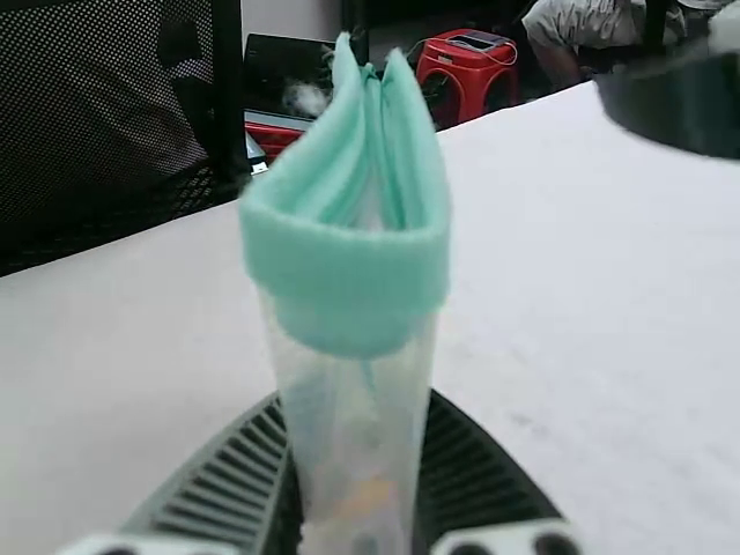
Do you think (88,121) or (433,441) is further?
(88,121)

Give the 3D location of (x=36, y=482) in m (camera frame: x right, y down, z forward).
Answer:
(-0.177, 0.108, 0.276)

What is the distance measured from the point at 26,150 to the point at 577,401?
0.56 metres

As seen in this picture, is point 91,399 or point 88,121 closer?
point 91,399

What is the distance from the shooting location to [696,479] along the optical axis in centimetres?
27.3

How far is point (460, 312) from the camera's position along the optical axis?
1.210 feet

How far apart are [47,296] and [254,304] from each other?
0.515 feet

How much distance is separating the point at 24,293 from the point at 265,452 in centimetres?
38.2

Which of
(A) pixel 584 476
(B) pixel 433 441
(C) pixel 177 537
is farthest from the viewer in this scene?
(A) pixel 584 476

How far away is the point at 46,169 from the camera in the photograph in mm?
552

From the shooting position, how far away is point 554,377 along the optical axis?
325 millimetres

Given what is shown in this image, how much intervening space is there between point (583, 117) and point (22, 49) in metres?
0.58

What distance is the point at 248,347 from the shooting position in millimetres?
346

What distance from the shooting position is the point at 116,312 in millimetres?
375

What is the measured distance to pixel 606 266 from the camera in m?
0.41

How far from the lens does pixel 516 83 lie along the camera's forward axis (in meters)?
2.19

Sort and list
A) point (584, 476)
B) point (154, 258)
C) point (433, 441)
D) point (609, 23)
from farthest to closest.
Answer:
point (609, 23) → point (154, 258) → point (584, 476) → point (433, 441)

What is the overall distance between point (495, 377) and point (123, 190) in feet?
1.66

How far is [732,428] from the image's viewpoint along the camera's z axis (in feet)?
0.97

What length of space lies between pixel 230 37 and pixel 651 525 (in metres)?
0.57

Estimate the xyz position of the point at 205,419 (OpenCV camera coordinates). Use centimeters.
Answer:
(-9.6, 8.1, 30.4)

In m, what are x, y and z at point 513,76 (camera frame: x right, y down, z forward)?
(0.592, -0.837, 2.174)

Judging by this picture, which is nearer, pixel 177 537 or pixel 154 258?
pixel 177 537
